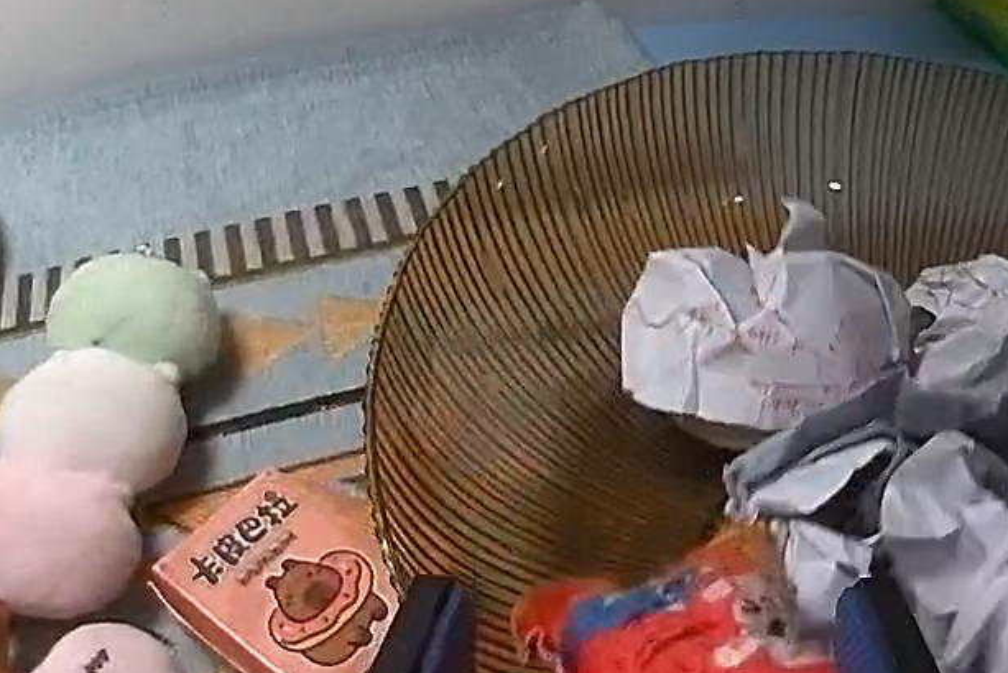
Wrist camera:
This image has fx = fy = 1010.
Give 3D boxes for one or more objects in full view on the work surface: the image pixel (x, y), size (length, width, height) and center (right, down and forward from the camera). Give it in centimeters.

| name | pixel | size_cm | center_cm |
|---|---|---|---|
| plush ball toy | [145, 308] | [4.6, 2.8, 3.0] | [-9.9, 0.0, 26.5] |

